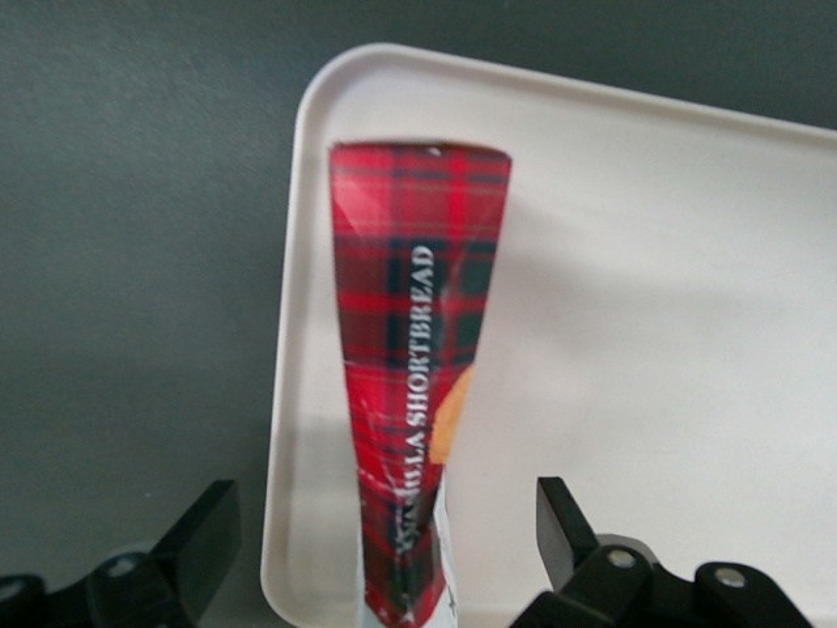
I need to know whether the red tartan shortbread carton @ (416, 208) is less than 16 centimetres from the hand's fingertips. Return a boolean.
true

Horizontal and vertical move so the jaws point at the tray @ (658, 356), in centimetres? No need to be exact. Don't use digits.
thirteen centimetres right, then two centimetres up

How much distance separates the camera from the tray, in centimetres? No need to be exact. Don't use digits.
twenty-four centimetres

